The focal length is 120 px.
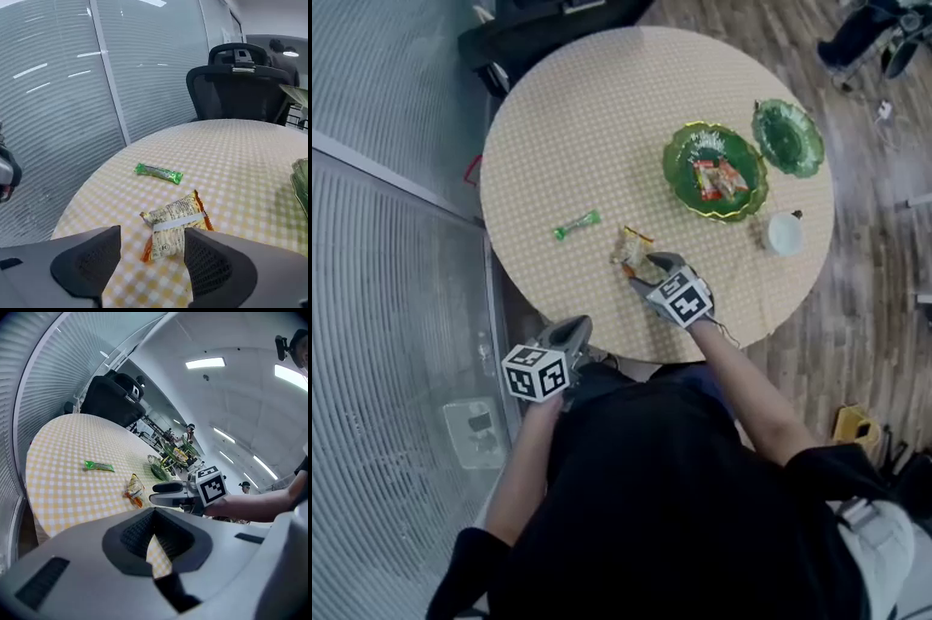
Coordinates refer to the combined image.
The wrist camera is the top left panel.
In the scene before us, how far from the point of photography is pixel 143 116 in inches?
28.61

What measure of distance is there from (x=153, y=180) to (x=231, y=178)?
16.8cm

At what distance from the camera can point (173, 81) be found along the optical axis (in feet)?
2.641

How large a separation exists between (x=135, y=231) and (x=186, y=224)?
0.283 feet

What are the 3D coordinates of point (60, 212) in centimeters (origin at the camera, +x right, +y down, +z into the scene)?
(-51.7, 31.3, 51.5)

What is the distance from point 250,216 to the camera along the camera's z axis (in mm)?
145

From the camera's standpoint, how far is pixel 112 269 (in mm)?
72

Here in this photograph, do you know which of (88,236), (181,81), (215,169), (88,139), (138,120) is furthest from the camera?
(181,81)

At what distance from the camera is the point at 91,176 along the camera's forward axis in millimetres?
330

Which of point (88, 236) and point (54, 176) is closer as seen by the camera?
point (88, 236)

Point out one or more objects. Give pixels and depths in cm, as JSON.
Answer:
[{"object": "snack packet", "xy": [173, 226], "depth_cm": 12.3}]

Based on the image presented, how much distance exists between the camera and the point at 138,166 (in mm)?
290

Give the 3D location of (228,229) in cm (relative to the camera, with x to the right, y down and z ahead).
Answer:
(11.0, 10.6, 13.9)

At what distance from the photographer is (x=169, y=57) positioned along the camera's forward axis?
724mm

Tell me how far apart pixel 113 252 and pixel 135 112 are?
687mm

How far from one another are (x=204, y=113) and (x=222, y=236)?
68.5 cm

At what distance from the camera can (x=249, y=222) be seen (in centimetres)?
13.8

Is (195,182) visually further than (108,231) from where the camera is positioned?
Yes
